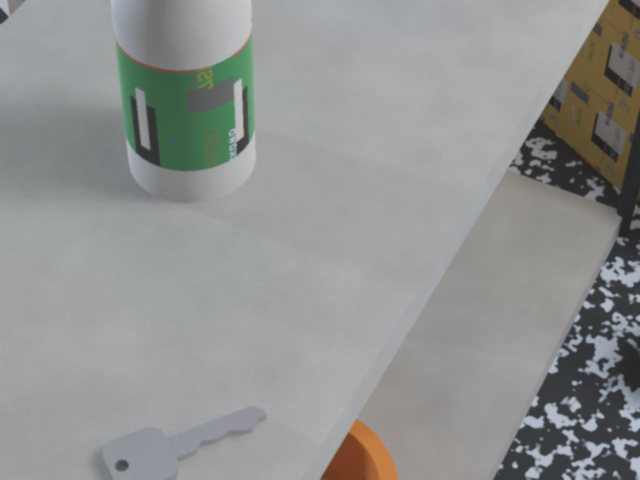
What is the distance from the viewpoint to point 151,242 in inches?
19.21

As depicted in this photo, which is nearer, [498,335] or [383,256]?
[383,256]

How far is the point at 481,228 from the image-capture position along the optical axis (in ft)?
2.826

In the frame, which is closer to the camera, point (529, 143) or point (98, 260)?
point (98, 260)

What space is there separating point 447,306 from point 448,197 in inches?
12.78

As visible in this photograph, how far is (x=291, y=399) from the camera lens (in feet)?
1.466

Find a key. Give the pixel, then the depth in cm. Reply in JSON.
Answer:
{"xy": [166, 453], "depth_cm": 42.9}

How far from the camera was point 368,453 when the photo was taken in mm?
702

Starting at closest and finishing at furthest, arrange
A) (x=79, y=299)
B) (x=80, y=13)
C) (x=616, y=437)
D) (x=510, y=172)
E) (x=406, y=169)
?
(x=79, y=299)
(x=406, y=169)
(x=80, y=13)
(x=616, y=437)
(x=510, y=172)

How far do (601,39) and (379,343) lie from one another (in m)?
0.444

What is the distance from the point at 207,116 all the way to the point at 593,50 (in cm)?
44.5

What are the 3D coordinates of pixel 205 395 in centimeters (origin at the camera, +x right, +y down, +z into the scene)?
(-3.4, 4.6, 44.7)

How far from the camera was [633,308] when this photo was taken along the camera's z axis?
2.770 ft

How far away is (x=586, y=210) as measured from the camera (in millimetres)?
872

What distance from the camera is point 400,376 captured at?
0.790 m

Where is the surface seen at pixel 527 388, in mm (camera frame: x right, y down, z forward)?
(107, 77, 786)

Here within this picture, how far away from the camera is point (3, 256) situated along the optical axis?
48.3 cm

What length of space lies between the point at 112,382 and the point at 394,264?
0.319 feet
